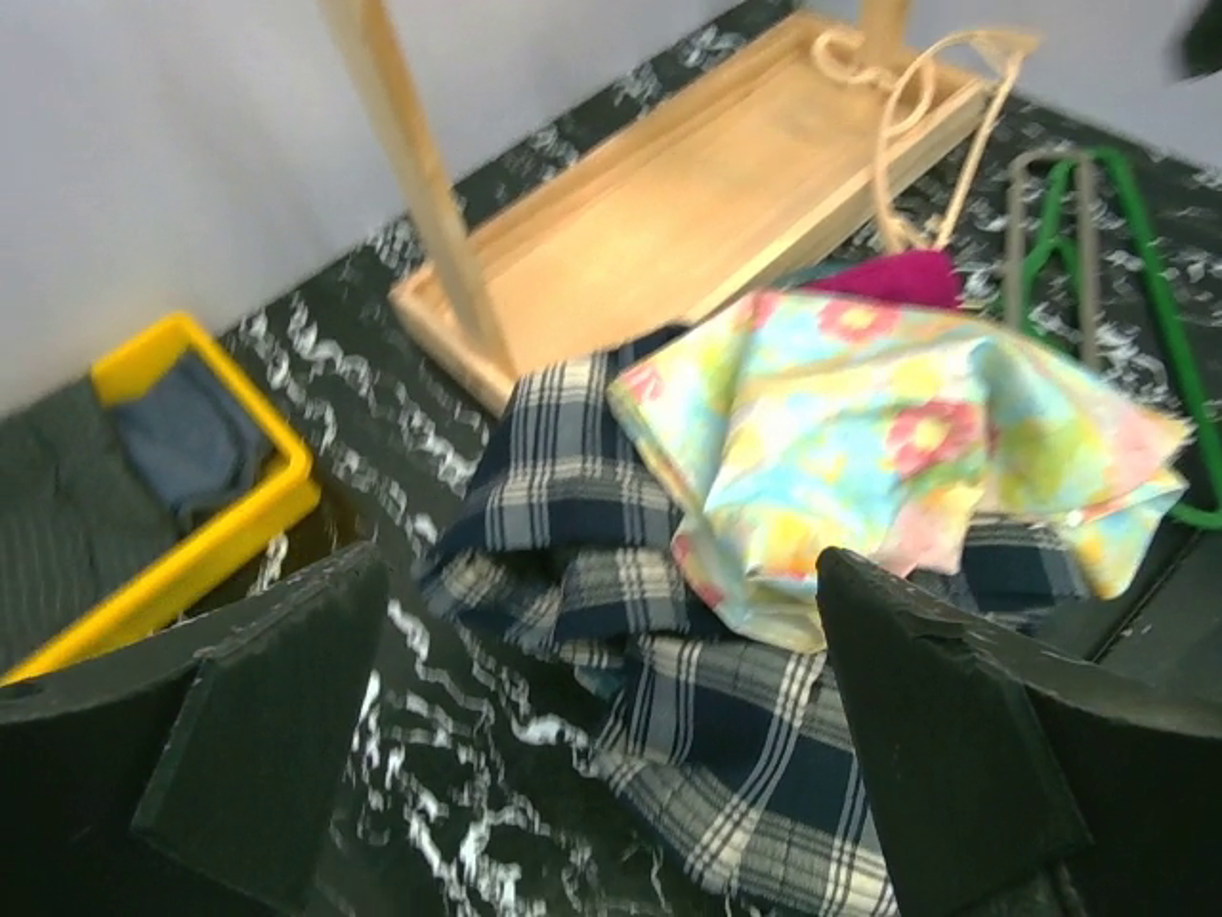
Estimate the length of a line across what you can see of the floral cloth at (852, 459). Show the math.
Actual size ≈ 26.4 cm
Opposite edges: (669, 492), (1142, 407)
Apparent size = √((1142 − 669)² + (492 − 407)²) = 481 px
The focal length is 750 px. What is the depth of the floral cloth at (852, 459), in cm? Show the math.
Distance = focal length × actual size ÷ apparent size = 750 × 26.4 ÷ 481 = 41.2 cm
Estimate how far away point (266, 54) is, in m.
0.613
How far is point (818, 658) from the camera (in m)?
0.367
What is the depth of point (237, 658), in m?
0.089
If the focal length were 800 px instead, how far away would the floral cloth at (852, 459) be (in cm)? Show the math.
Distance = focal length × actual size ÷ apparent size = 800 × 26.4 ÷ 481 = 43.9 cm
